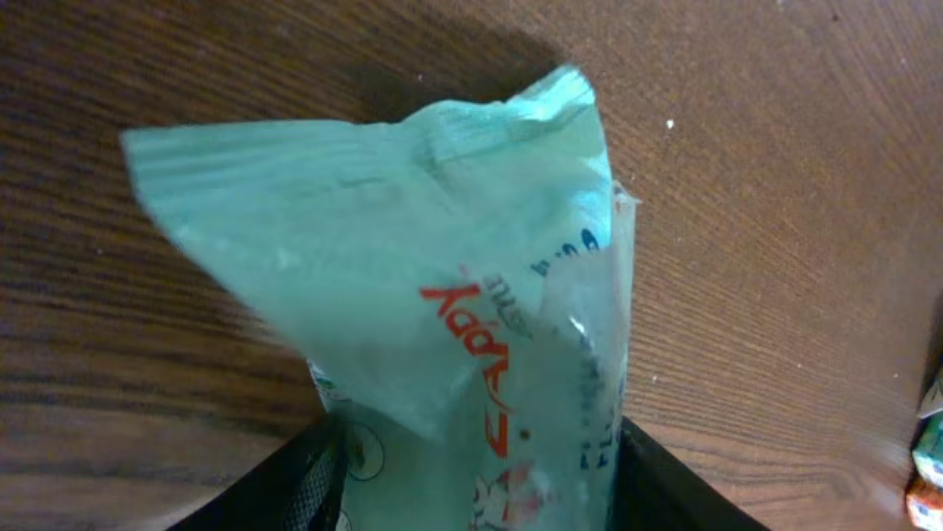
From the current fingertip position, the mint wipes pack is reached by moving 0.8 centimeters to the left, 4.1 centimeters up and 0.3 centimeters forward.
